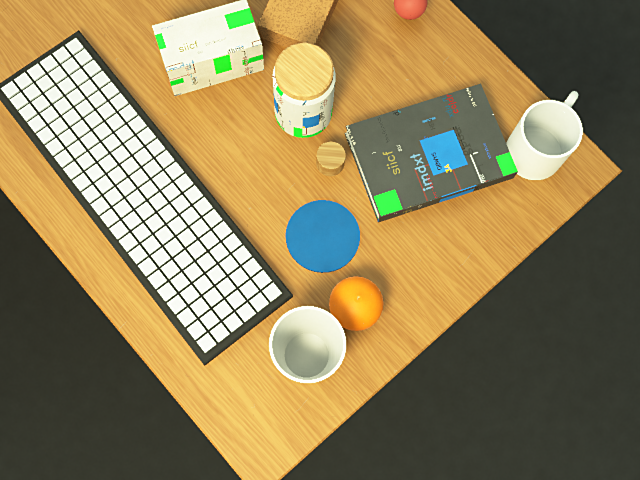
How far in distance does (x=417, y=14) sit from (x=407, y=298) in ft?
1.183

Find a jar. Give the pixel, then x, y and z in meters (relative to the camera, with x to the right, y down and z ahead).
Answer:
[303, 89], at (-0.018, -0.166, 0.972)

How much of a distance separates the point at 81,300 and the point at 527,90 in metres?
0.931

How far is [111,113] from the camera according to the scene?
3.522 ft

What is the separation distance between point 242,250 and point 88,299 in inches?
27.66

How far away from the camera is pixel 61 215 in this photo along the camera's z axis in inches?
41.59

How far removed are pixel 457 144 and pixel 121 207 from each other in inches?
16.15

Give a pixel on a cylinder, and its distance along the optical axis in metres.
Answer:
[330,158], 1.054 metres

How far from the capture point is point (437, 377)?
1.620 metres

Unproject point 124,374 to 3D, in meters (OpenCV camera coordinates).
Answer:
(-0.357, 0.246, 1.606)

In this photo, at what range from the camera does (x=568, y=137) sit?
1058 millimetres

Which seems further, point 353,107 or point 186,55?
point 353,107

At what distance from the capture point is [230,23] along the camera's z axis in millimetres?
1048

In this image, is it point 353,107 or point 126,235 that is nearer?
point 126,235

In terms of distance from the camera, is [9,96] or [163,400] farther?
[163,400]

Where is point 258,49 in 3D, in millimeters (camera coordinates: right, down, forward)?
(-74, -228, 1054)

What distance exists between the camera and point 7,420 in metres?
1.580

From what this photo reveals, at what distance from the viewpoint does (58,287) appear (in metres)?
1.644

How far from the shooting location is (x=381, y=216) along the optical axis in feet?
3.420
